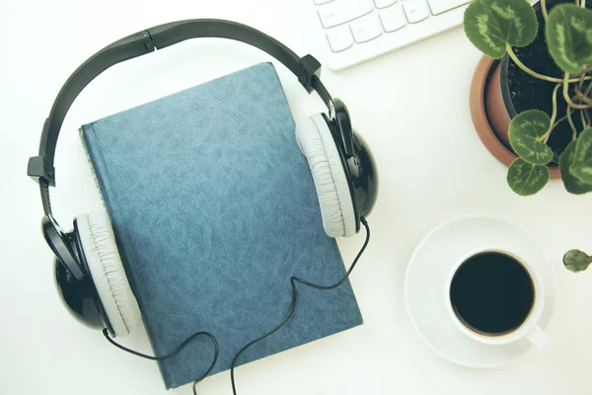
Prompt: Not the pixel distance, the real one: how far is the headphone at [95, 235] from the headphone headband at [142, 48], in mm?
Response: 142

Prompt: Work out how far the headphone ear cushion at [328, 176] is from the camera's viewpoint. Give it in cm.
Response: 44.1

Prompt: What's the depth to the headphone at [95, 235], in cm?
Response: 44.9

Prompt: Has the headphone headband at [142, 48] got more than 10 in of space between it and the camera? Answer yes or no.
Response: Yes

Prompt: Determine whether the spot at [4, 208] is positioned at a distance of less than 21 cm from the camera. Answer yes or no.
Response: No

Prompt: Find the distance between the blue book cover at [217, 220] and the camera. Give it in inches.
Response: 19.7

